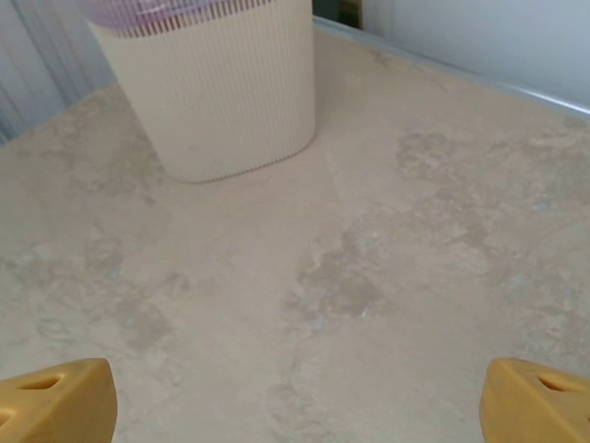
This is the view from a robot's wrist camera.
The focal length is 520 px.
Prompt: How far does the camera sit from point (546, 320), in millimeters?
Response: 440

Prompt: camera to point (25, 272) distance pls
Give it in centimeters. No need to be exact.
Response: 55

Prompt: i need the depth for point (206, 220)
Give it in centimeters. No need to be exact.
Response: 57

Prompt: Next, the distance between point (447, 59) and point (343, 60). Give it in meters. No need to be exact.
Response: 0.18

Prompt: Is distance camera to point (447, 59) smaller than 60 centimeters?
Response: Nope.

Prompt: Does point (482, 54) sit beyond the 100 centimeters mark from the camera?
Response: Nope.

